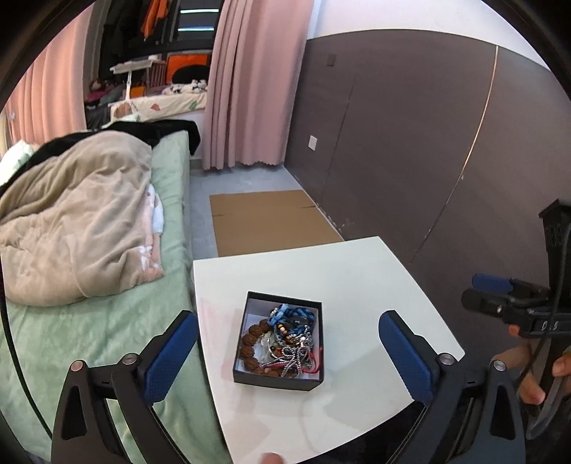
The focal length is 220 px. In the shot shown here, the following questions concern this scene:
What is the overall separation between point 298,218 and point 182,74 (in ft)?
4.997

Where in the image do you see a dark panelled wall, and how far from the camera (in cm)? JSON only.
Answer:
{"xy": [410, 143], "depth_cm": 70.4}

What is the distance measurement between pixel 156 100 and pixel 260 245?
4.413ft

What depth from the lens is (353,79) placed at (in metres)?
0.883

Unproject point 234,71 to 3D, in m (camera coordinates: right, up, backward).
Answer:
(-0.358, 1.196, -1.095)

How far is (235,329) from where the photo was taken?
0.303 meters

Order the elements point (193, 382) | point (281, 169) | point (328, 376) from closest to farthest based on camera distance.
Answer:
point (193, 382) < point (328, 376) < point (281, 169)

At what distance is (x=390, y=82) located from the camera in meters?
0.685

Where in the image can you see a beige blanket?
[71, 221]

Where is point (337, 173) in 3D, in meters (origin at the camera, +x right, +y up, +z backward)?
(0.291, 0.433, -1.202)

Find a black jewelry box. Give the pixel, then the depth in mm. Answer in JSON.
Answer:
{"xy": [279, 377], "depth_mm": 211}

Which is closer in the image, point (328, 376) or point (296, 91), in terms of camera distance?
point (328, 376)

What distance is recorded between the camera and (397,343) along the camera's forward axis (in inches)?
3.27

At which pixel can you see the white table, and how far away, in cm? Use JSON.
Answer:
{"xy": [321, 271], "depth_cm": 41.9}

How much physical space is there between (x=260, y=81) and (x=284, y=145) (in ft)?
1.961

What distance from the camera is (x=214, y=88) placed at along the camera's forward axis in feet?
3.708

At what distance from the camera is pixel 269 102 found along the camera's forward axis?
1.360 meters

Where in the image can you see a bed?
(89, 321)

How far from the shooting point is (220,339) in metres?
0.286

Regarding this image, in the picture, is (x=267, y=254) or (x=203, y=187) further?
(x=203, y=187)

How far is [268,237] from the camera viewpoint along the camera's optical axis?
45.27 inches

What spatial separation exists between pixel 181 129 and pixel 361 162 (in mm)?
1013
